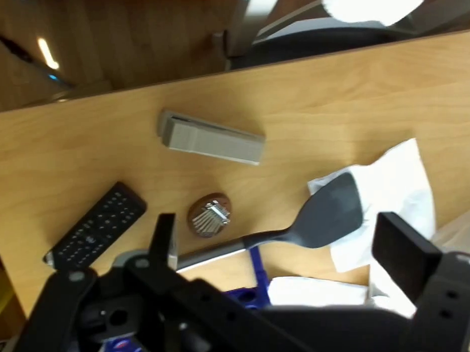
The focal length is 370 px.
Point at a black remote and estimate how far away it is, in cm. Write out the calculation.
Position in the image: (119, 209)
Endpoints: (81, 218), (109, 246)
Size in the image = √((109 - 81)² + (246 - 218)²) = 40 px
Actual size ≈ 5.4 cm
Depth = focal length × actual size / size in the image = 370 × 5.4 / 40 = 50.0 cm
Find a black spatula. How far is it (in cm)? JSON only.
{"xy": [331, 214], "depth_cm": 52.2}
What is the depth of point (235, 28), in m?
0.579
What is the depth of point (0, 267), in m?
1.405
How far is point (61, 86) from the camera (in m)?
1.172
